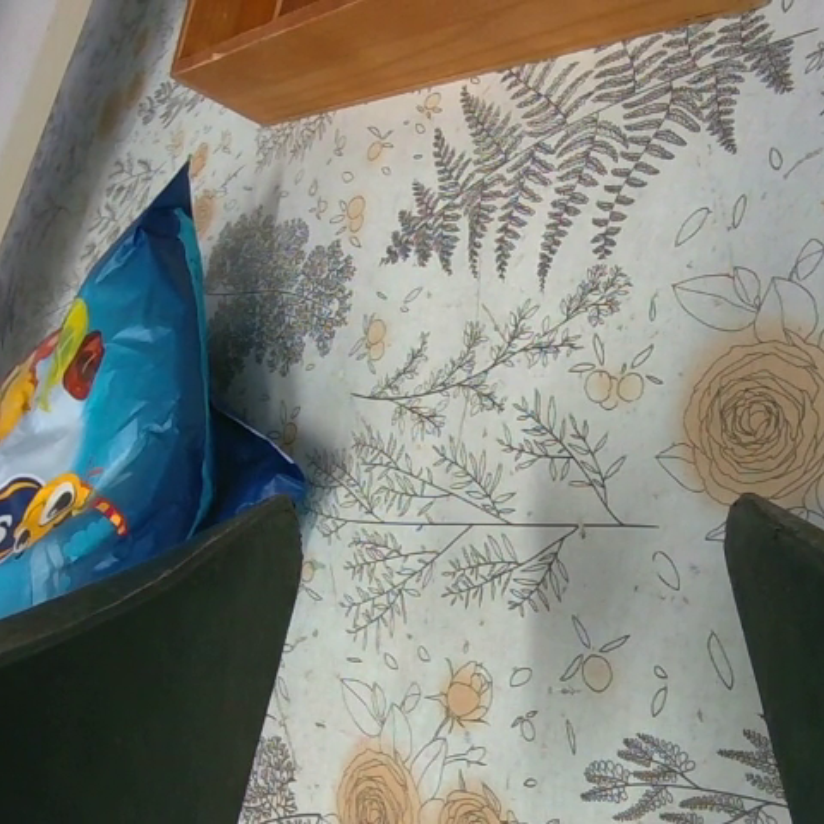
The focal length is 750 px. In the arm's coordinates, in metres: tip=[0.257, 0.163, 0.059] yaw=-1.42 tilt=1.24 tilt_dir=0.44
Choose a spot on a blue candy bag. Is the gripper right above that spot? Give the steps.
Blue candy bag: pixel (81, 488)
Spot straight below the gripper: (653, 533)
Offset right in the picture ≈ -0.196 m
Offset up in the picture ≈ 0.026 m
Picture right, in the arm's axes = (cos(yaw), sin(yaw)) = (cos(-1.42), sin(-1.42)) = (0.150, -0.989)
Picture up, in the arm's axes = (-sin(yaw), cos(yaw)) = (0.989, 0.150)
Move = offset right × picture right + offset up × picture up = -0.196 × (0.150, -0.989) + 0.026 × (0.989, 0.150) = (-0.004, 0.198) m
Target = tip + move = (0.257, 0.163) + (-0.004, 0.198) = (0.253, 0.361) m
Distance to move = √((-0.004)² + 0.198²) = 0.198 m
Lined up (within 0.02 m)? 0.198 ≥ 0.02, so no
